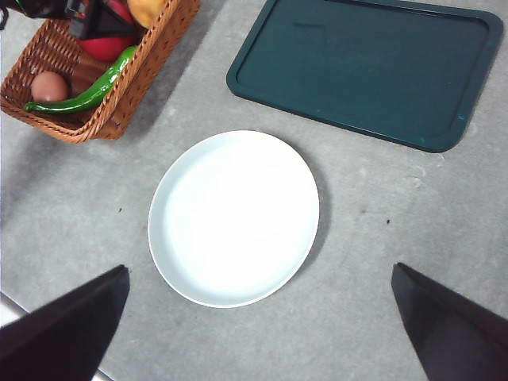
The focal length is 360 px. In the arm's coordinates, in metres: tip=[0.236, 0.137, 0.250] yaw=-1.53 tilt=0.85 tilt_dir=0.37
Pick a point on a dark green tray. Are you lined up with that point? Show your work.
Dark green tray: pixel (394, 71)
Where the gripper would land if lowered vertically: (346, 323)
Error right in the image: about 0.074 m
Error up in the image: about 0.252 m
Image right, in the arm's axes = (cos(yaw), sin(yaw)) = (cos(-1.53), sin(-1.53)) = (0.041, -0.999)
Image up, in the arm's axes = (-sin(yaw), cos(yaw)) = (0.999, 0.041)
Move = error right * image right + error up * image up = 0.074 * (0.041, -0.999) + 0.252 * (0.999, 0.041) = (0.255, -0.064) m
New position = tip + move = (0.236, 0.137) + (0.255, -0.064) = (0.491, 0.073) m
Length of the move = sqrt(0.255^2 + (-0.064)^2) = 0.263 m
Lined up (within 0.02 m)? 0.263 >= 0.02, so no
